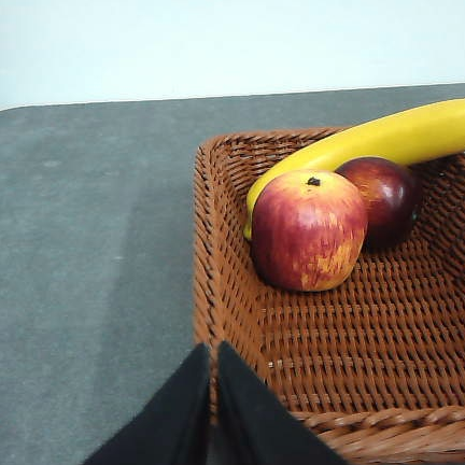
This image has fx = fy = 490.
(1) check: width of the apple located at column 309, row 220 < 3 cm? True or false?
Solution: False.
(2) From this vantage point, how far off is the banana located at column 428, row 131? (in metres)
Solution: Roughly 0.337 m.
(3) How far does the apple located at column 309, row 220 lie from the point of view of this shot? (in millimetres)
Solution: Roughly 275 mm.
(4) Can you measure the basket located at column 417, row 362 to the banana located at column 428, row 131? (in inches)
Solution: Roughly 6.4 in.
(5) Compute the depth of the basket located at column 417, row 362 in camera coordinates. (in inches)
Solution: Roughly 10.4 in.
